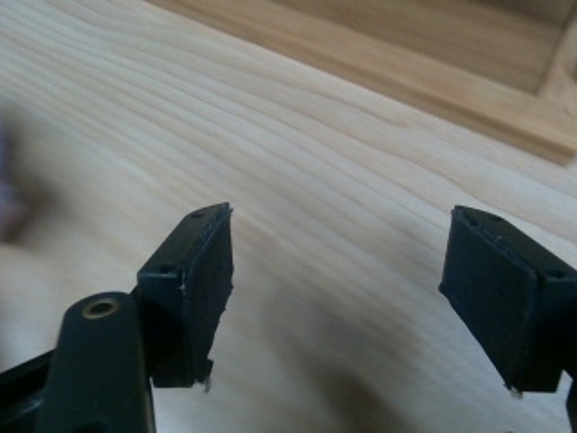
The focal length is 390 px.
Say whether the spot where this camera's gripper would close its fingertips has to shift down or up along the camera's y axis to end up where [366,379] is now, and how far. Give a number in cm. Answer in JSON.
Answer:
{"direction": "down", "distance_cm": 4.1}

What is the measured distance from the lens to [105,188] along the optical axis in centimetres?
15.0

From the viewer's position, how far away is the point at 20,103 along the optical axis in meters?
0.18

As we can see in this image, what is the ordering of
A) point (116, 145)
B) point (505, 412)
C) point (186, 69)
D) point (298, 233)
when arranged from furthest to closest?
point (186, 69) → point (116, 145) → point (298, 233) → point (505, 412)

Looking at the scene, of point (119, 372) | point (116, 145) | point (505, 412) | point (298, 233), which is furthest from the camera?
point (116, 145)

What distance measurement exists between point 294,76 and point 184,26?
68 millimetres

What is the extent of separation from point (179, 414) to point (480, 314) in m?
0.08

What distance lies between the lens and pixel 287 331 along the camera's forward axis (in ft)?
0.39

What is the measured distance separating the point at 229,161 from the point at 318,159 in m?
0.03

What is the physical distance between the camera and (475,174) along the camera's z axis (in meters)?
0.15

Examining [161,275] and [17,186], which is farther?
[17,186]

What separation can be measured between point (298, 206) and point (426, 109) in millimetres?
70

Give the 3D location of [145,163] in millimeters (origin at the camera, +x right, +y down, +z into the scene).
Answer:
(-56, -21, 155)

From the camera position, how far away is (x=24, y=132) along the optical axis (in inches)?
6.56

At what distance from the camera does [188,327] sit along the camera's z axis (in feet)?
0.23

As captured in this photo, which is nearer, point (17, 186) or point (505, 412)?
point (505, 412)

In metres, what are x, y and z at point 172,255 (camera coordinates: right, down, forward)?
(-0.022, 0.007, 0.074)

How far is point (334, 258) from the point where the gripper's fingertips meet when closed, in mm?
21

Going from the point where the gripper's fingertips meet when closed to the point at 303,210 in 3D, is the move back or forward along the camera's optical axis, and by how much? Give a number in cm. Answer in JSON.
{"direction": "forward", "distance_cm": 2.9}

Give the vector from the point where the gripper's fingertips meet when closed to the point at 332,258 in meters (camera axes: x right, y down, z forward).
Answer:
(0.003, 0.008, 0.019)

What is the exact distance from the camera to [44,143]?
0.16m

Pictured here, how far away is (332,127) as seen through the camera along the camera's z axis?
16.0cm

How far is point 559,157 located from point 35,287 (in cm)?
19.2

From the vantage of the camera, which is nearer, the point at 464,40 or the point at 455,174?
the point at 455,174

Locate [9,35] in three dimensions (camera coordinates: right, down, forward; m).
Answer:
(-0.141, -0.092, 0.201)

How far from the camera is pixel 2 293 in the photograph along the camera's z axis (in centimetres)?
13.1

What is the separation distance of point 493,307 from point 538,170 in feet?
0.31
